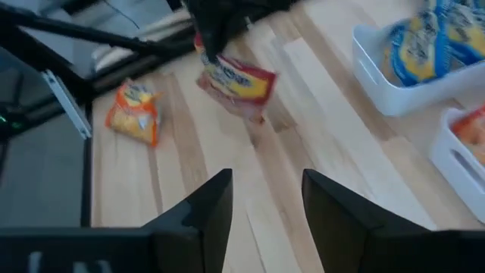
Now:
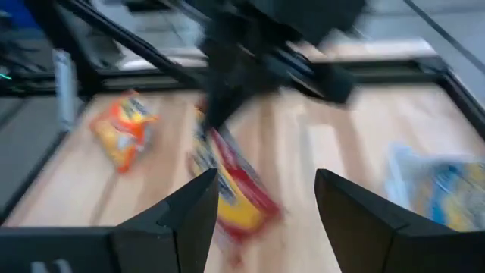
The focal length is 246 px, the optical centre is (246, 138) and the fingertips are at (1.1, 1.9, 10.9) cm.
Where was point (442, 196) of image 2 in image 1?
[399, 49]
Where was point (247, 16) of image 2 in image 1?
out of view
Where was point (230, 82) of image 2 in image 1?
[214, 23]
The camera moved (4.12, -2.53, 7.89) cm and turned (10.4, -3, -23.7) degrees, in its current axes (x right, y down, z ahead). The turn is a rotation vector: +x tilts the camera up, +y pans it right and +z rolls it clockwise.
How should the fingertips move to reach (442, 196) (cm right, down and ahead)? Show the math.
In image 1: (399, 49)
Lens distortion: small
Corrected for the turn = (399, 49) rotated by (-10.4, 3, 23.7) degrees = (428, 164)
Disparity in y = 164 - 196 = -32 px
Pixels from centre = 164 - 138 = 26 px
Depth = (focal length × move down - pixels from centre × move ahead) / disparity = (246 × (-2.53) - 26 × 7.89) / (-32) = (-622.38 - 205.14) / (-32) = -827.52 / (-32) = 25.9 cm
Right of the camera ≈ 21.0 cm
Down from the camera ≈ 6.2 cm
Offset = (right, down, depth) - fingertips = (21.0, 6.2, 25.9) - (1.1, 1.9, 10.9) = (19.9, 4.3, 15.0) cm
Between the fingers? no
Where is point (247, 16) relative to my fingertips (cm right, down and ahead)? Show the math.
In image 1: out of view, so can't triangulate
Estimated depth ≈ 16.6 cm
Right of the camera = (x - centre x) × depth / focal length = (247 - 246) × 16.6 / 246 = 0.1 cm
Down from the camera = (y - centre y) × depth / focal length = (16 - 138) × 16.6 / 246 = -8.2 cm
Offset = (right, down, depth) - fingertips = (0.1, -8.2, 16.6) - (1.1, 1.9, 10.9) = (-1.0, -10.1, 5.7) cm
Between the fingers? no
